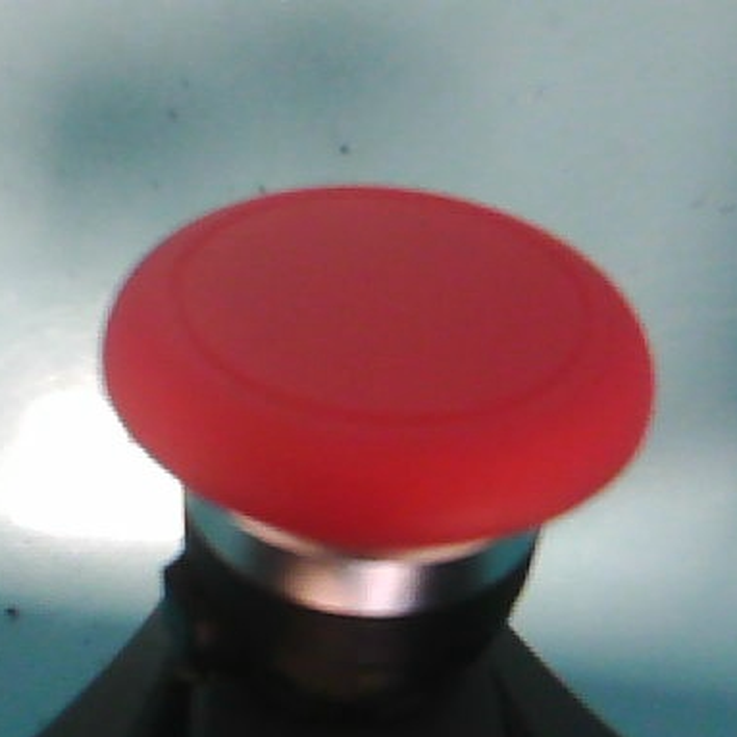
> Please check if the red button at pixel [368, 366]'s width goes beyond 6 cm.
Nope.
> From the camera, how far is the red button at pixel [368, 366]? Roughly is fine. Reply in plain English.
Relative to the camera, the red button at pixel [368, 366] sits at a depth of 7 cm.
